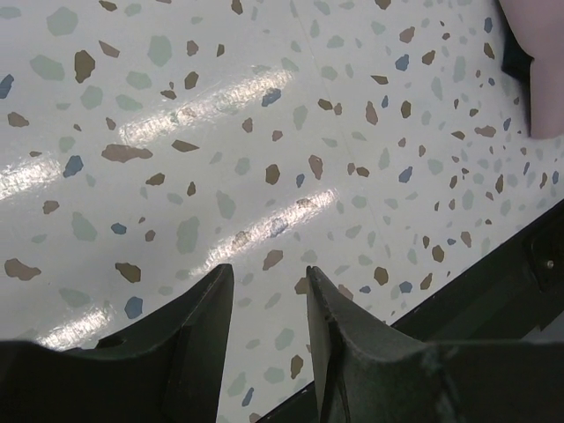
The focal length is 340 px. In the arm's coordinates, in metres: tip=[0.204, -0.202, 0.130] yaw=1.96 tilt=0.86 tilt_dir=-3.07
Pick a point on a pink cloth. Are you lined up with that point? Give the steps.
Pink cloth: at (535, 21)
Where the gripper would land if lowered straight down: (220, 240)
Offset right in the picture ≈ 0.294 m
Offset up in the picture ≈ 0.204 m
Picture right, in the arm's axes = (cos(yaw), sin(yaw)) = (cos(1.96), sin(1.96)) = (-0.379, 0.925)
Picture up, in the arm's axes = (-sin(yaw), cos(yaw)) = (-0.925, -0.379)
Move = offset right × picture right + offset up × picture up = 0.294 × (-0.379, 0.925) + 0.204 × (-0.925, -0.379) = (-0.300, 0.195) m
Goal = tip + move = (0.204, -0.202) + (-0.300, 0.195) = (-0.096, -0.007) m
Length of the move = √((-0.300)² + 0.195²) = 0.358 m
Lined up (within 0.02 m)? 0.358 ≥ 0.02, so no
